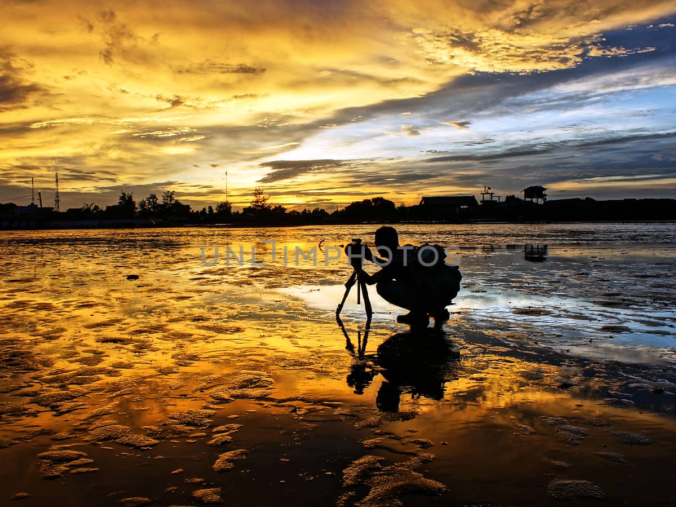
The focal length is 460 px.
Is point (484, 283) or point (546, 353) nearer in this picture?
point (546, 353)

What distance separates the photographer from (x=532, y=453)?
344cm

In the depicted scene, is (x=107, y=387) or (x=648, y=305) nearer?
(x=107, y=387)

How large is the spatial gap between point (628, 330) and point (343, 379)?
16.4ft

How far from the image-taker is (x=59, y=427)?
395cm

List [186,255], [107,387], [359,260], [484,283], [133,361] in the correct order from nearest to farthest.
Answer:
1. [107,387]
2. [133,361]
3. [359,260]
4. [484,283]
5. [186,255]

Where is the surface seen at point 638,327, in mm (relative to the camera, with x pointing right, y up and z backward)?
(4827, -1200, -7428)

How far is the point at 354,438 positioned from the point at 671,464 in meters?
2.27

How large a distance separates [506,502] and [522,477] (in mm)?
340

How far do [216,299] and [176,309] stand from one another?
4.09 feet

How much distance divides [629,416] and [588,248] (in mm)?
23058

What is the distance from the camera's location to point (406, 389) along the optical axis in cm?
488

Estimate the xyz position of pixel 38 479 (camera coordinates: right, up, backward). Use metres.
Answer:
(-2.09, -1.57, -3.12)

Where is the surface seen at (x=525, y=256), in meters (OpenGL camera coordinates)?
(8.19, -0.16, -20.08)

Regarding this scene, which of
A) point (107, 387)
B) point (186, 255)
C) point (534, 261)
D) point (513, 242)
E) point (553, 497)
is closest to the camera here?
point (553, 497)

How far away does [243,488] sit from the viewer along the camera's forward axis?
118 inches

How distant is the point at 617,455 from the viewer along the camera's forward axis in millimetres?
3415

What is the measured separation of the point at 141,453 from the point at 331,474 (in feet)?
4.95

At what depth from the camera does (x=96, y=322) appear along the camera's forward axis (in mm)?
8096

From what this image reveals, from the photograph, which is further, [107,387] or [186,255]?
[186,255]

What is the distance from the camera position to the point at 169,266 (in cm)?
1792

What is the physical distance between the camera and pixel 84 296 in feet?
35.8

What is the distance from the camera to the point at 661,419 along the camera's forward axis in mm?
4017
